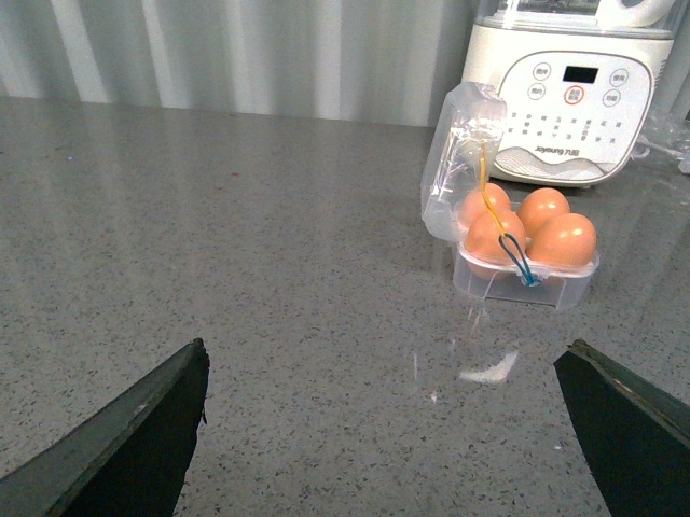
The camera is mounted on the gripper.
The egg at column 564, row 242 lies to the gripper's right.
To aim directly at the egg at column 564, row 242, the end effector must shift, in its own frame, down.
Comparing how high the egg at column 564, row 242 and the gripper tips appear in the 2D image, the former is higher.
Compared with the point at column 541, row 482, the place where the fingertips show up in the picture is higher.
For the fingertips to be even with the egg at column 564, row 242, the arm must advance 191 mm.
